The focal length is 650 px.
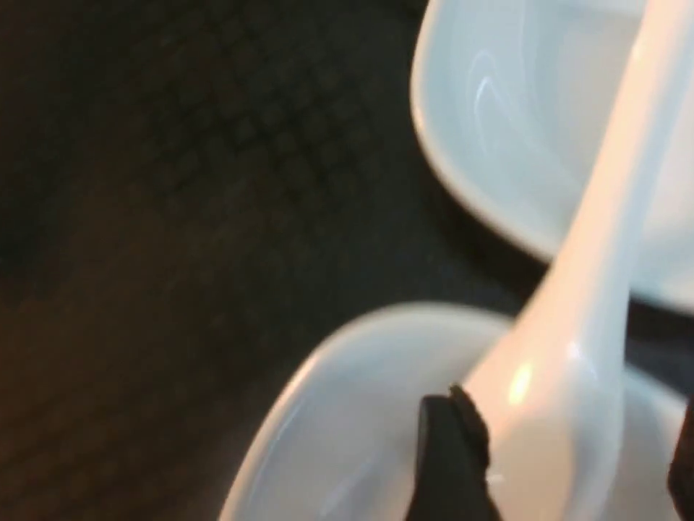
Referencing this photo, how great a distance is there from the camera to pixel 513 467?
0.15 m

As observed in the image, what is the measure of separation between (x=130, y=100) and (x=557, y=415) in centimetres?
16.6

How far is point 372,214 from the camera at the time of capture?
196mm

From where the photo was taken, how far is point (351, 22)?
208mm

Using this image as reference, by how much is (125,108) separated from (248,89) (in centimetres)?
4.4

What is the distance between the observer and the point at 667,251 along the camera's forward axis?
0.17 m

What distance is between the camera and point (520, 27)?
0.19 m

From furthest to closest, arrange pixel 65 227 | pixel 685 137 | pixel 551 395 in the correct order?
pixel 65 227
pixel 685 137
pixel 551 395

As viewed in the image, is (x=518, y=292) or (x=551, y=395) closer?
(x=551, y=395)

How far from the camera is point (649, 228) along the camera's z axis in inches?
6.88

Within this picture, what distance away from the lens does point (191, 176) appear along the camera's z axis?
211mm

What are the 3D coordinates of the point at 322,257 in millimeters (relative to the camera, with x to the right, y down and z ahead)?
(-8, -1, 197)

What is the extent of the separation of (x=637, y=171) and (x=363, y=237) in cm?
7.5

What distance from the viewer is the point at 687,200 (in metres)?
0.18

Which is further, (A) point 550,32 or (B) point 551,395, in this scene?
(A) point 550,32

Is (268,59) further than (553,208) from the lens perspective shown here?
Yes

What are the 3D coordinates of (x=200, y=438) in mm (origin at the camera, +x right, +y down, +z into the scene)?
(-44, 54, 196)

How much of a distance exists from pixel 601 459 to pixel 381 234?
84mm

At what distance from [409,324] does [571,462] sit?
0.05 m

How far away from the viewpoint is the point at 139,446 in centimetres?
20.0

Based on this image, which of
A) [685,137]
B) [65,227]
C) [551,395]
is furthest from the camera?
[65,227]

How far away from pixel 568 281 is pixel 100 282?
5.66 inches

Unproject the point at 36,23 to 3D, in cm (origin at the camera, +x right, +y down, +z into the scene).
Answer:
(-11.2, -8.5, 23.5)
